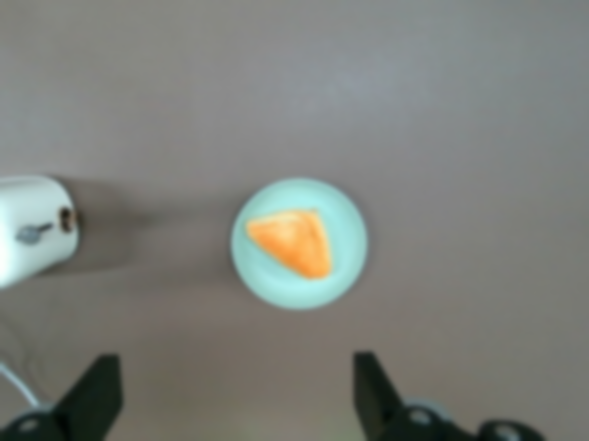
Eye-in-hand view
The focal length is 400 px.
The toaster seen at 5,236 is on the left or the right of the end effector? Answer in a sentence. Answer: The side of the gripper that the toaster seen at 5,236 is on is the left.
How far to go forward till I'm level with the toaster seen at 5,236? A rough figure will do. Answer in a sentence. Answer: For the fingertips to be even with the toaster seen at 5,236, the arm must advance 308 mm.
